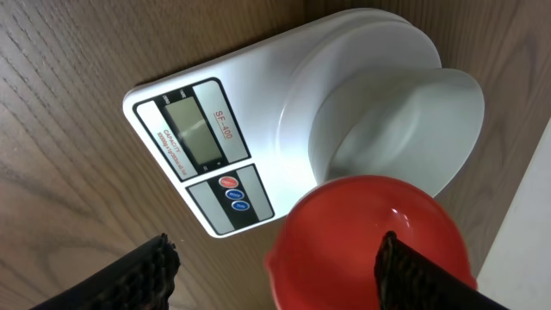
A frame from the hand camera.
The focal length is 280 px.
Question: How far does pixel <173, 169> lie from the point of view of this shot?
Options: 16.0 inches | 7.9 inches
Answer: 7.9 inches

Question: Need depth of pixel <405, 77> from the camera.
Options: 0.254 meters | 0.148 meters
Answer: 0.148 meters

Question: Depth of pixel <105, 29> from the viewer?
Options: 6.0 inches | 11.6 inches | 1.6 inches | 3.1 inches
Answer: 6.0 inches

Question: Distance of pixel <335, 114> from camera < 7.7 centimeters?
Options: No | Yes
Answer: No

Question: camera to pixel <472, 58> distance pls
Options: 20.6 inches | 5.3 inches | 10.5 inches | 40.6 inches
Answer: 10.5 inches

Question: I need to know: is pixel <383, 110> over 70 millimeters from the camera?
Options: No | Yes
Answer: Yes

